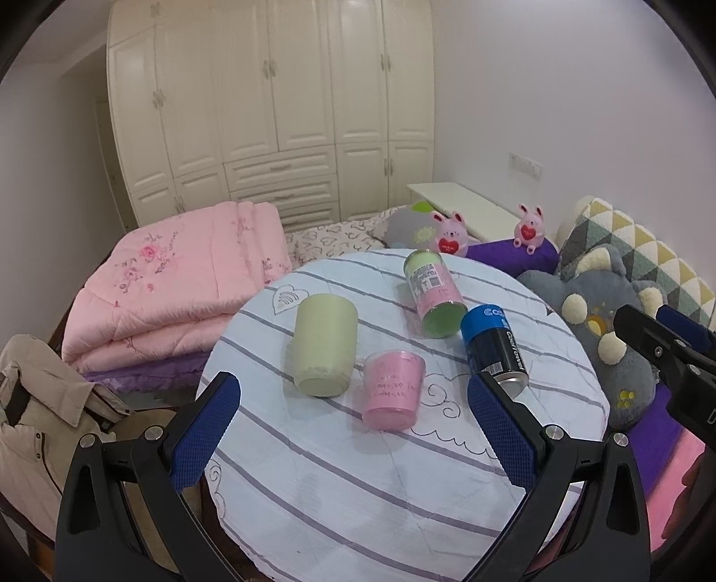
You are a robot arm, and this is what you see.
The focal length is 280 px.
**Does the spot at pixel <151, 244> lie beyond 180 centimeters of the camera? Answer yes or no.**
No.

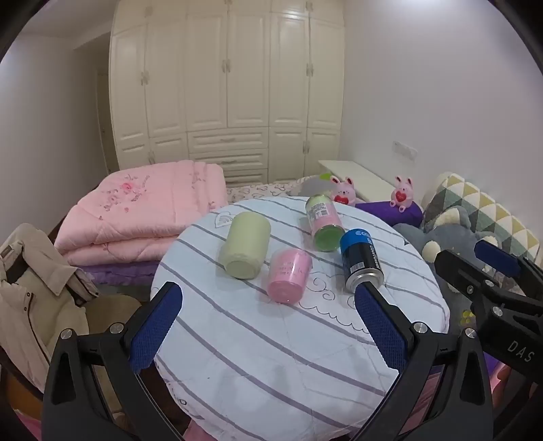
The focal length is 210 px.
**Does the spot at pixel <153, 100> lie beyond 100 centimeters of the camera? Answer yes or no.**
Yes.

